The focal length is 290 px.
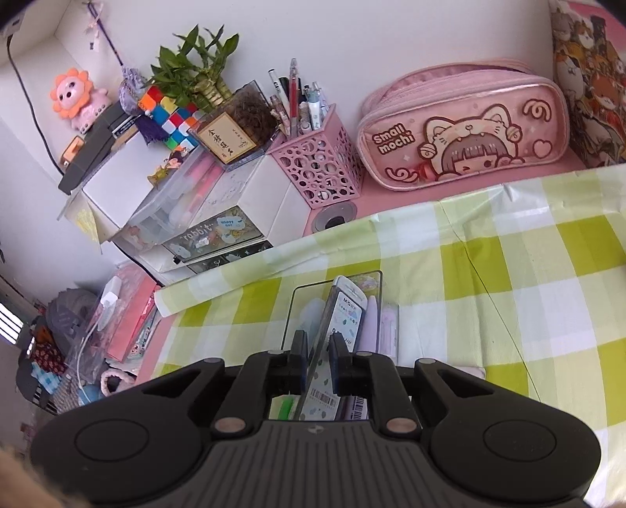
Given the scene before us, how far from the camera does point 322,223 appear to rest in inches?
13.44

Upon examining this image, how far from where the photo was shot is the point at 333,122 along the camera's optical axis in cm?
30.4

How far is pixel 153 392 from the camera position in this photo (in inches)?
2.68

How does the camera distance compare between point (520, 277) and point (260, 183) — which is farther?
point (260, 183)

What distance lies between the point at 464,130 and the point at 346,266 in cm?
17.4

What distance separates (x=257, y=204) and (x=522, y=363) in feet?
0.879

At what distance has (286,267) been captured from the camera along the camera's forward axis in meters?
0.300

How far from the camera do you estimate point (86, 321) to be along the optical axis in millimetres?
555

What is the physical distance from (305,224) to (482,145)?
0.734 ft

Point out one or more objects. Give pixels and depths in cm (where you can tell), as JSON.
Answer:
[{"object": "pink perforated pen cup", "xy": [321, 172], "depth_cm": 32.3}, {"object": "box", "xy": [292, 313], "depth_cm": 27.8}, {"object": "flat clear refill pack", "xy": [346, 313]}, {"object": "pink pencil case", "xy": [462, 129], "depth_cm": 21.5}]

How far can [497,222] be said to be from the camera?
8.36 inches

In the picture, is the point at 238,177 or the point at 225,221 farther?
the point at 238,177

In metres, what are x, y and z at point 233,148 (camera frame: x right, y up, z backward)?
(-0.094, 0.143, -0.309)

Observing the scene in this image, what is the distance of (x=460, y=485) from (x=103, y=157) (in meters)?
0.411

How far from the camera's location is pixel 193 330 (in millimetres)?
348

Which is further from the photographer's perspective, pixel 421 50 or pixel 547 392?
pixel 421 50

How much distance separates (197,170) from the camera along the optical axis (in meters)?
0.314

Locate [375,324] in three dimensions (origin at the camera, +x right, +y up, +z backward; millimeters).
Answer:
(43, -38, -201)
